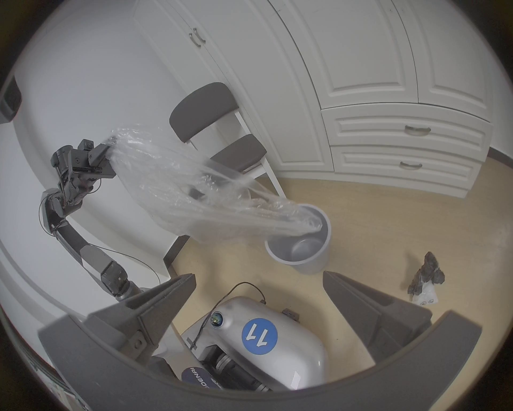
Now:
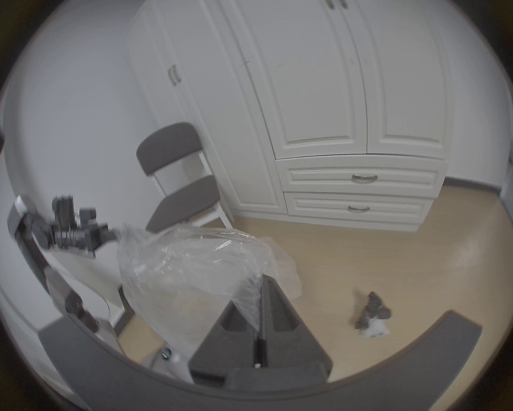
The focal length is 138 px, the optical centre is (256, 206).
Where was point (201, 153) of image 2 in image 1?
[237, 112]
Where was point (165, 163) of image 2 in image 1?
[200, 127]
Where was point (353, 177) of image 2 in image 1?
[405, 127]
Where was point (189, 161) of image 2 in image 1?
[223, 124]
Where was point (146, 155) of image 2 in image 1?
[179, 121]
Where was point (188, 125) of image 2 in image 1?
[220, 84]
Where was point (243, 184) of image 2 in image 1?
[285, 141]
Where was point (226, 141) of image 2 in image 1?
[264, 95]
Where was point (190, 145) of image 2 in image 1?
[225, 105]
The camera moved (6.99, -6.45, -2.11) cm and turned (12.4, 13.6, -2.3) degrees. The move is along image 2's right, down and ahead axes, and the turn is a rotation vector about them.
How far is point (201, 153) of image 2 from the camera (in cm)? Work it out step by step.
In image 1: (237, 112)
Lens distortion: too large to triangulate
Depth ≈ 76.2 cm
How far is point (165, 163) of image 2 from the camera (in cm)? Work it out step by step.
In image 1: (200, 127)
Lens distortion: too large to triangulate
Depth ≈ 69.2 cm
